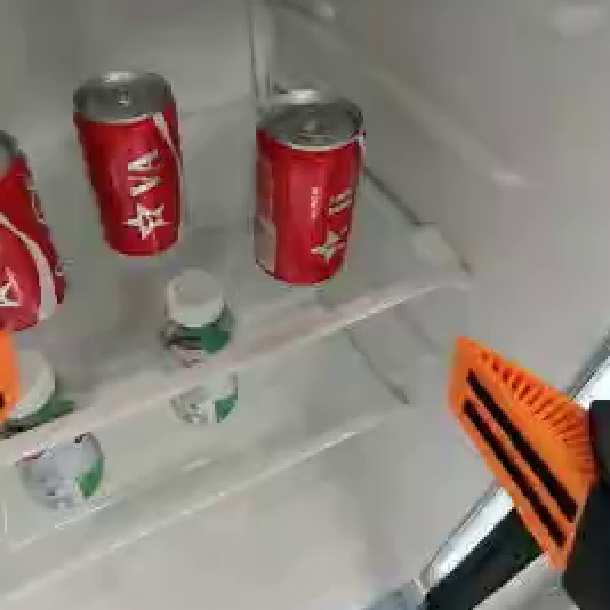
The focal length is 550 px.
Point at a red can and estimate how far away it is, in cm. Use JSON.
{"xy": [124, 113], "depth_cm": 29.0}
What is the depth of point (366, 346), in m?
0.485
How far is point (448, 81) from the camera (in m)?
0.305
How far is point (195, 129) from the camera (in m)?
0.507
